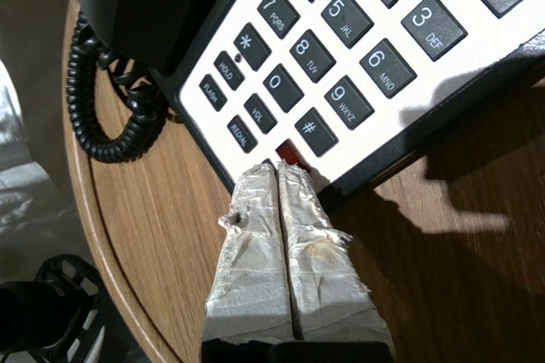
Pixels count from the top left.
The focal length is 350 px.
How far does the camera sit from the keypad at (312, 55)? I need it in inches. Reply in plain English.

I'd say 4.5 inches.

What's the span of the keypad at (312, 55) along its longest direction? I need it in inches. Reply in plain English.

Estimated 0.6 inches.

